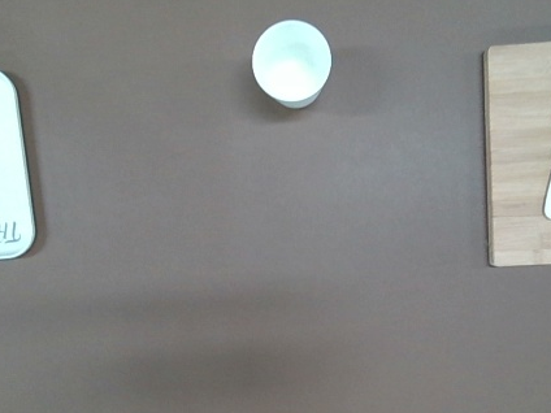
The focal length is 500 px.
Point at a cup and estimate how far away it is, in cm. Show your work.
Position in the image: (291, 53)
Endpoints: (256, 41), (325, 81)
Apparent size = sqrt((325 - 256)^2 + (81 - 41)^2) = 80 px
Actual size: about 7.7 cm
Depth = focal length * actual size / apparent size = 500 * 7.7 / 80 = 48.1 cm
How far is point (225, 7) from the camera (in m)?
0.563
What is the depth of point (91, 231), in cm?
59.3
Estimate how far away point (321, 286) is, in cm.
58.4
